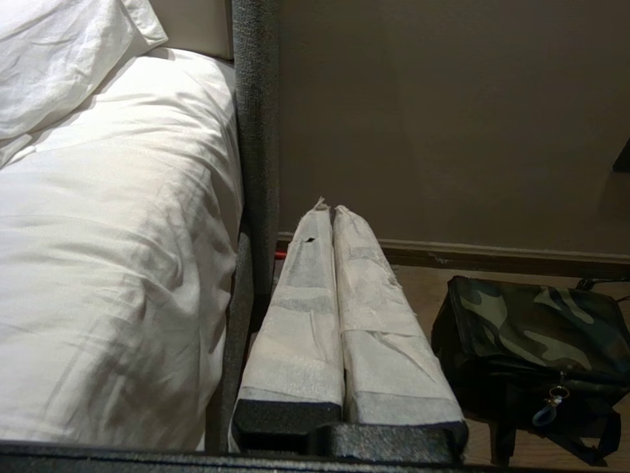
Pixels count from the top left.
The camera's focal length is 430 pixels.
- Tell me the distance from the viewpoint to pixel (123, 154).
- 42.2 cm
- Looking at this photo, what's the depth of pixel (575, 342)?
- 77.9 cm
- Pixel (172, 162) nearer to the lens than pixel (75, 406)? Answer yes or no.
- no
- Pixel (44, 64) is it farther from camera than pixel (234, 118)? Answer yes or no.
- no
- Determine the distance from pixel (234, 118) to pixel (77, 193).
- 31.3 cm
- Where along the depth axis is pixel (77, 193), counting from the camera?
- 36.2 cm
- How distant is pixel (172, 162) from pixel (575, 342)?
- 75.0 cm
